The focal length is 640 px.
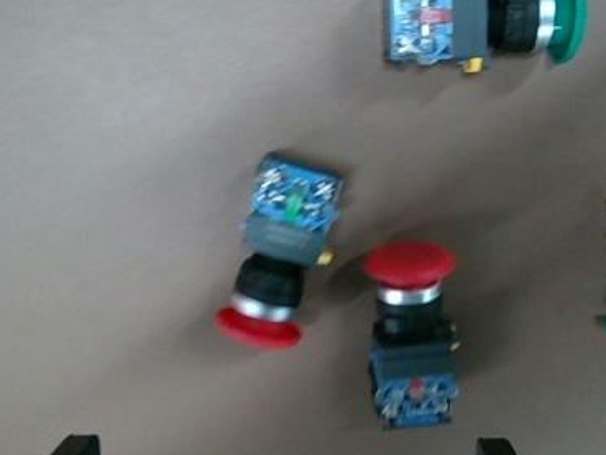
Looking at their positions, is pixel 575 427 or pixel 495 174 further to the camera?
pixel 575 427

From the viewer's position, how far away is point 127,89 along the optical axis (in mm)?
273

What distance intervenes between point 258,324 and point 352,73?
0.377ft

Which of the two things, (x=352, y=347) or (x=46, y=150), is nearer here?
(x=46, y=150)

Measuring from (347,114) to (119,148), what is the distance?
100mm

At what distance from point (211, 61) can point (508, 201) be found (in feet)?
0.485

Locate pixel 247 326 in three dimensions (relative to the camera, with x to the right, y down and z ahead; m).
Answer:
(-0.023, 0.041, 0.268)

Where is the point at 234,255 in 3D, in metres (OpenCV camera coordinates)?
(-0.031, 0.013, 0.291)

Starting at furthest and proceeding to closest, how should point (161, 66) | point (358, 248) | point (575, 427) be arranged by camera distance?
point (575, 427) > point (358, 248) > point (161, 66)

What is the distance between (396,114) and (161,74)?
10.3 centimetres

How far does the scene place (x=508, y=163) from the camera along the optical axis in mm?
287

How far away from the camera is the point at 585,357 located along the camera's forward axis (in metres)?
0.310

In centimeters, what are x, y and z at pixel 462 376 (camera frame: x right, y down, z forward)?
(7.8, 7.3, 31.0)

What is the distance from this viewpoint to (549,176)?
11.37 inches

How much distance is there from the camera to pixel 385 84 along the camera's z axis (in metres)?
0.276

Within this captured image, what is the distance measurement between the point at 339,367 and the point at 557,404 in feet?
0.370

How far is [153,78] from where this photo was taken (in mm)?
272

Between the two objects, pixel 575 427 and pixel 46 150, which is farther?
pixel 575 427

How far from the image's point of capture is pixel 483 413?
1.032 ft

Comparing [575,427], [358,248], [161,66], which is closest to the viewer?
[161,66]

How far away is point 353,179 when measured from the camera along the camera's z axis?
0.937ft

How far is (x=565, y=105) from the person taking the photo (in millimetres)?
282

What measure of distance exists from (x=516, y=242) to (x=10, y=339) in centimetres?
23.7
